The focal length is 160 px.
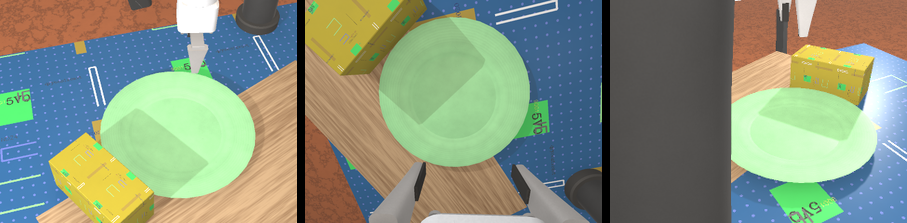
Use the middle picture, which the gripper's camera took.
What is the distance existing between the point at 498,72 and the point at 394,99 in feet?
0.623

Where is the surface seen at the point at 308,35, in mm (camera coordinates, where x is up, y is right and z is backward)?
(95, -181, -196)

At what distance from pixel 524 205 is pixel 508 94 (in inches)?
10.36

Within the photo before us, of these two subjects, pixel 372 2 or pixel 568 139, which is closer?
pixel 372 2

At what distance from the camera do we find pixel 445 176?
33.6 cm

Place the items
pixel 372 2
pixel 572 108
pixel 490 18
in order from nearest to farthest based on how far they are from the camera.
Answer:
1. pixel 372 2
2. pixel 490 18
3. pixel 572 108

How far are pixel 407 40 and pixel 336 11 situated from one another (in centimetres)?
9.3

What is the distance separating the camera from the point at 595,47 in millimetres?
266

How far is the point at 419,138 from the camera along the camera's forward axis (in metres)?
0.302

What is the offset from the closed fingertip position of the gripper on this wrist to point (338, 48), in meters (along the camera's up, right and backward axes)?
(0.122, -0.157, -0.084)

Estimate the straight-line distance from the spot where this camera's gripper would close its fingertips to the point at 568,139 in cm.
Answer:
29.2

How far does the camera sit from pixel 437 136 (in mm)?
307

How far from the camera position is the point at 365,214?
14.44 inches

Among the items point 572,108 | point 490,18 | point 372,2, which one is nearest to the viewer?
point 372,2

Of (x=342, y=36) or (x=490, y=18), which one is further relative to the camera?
(x=490, y=18)

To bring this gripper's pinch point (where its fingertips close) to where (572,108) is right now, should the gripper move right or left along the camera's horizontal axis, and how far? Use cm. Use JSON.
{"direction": "right", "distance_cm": 21.3}

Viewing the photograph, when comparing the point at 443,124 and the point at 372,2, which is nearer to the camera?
the point at 372,2

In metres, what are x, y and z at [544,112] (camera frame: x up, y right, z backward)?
(-0.003, 0.174, -0.297)

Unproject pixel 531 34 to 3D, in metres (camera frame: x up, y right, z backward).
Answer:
(0.129, 0.131, -0.262)

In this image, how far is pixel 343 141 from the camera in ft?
1.041

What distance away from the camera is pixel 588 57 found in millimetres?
270

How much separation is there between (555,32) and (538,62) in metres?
0.052

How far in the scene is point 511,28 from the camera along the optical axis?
0.852ft

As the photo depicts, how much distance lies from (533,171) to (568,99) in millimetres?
161

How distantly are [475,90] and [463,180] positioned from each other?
19.6cm

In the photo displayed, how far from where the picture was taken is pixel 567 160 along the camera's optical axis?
32.3 centimetres
